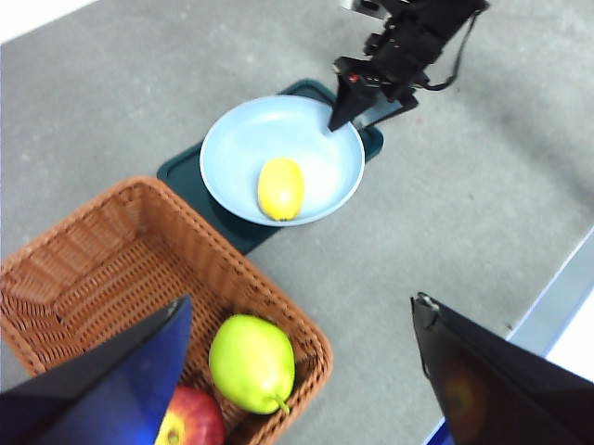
The real-world distance between the lemon at x=280, y=187 and the brown wicker basket at x=93, y=268 is approximately 223 mm.
Seen from the camera, of the brown wicker basket and the plate the further one is the plate.
The camera sees the lemon at a depth of 469 mm.
